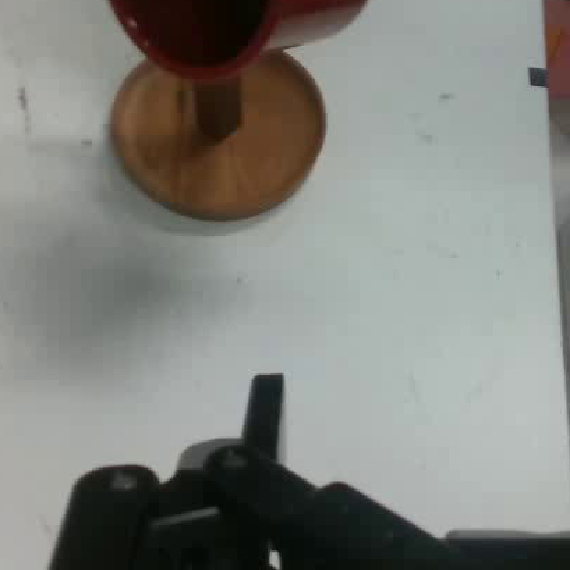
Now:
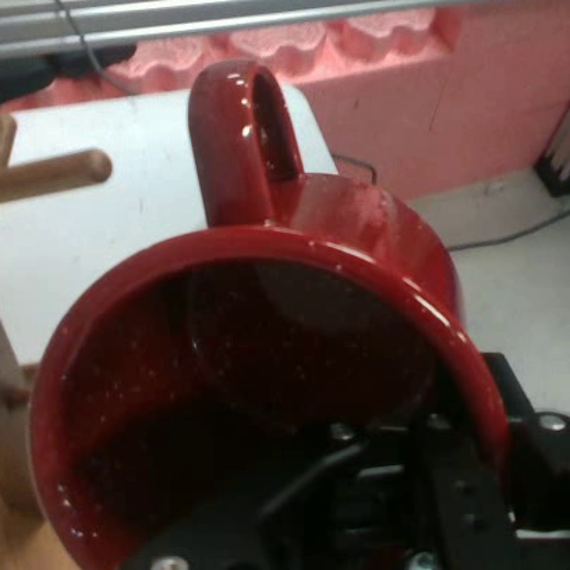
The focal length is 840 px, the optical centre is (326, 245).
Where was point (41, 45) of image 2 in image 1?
out of view
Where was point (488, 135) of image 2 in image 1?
out of view
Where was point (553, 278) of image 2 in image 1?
out of view
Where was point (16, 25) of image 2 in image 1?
out of view
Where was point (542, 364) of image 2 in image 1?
out of view
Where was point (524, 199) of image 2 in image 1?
out of view
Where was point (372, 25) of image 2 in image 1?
out of view
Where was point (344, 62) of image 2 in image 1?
out of view
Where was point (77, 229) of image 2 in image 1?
out of view
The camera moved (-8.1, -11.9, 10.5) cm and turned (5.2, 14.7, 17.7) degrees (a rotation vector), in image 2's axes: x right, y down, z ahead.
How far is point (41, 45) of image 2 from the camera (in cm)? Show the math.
In image 1: out of view, so can't triangulate
Estimated depth ≈ 81.3 cm
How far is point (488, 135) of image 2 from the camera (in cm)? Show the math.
In image 1: out of view, so can't triangulate
Estimated depth ≈ 133.9 cm
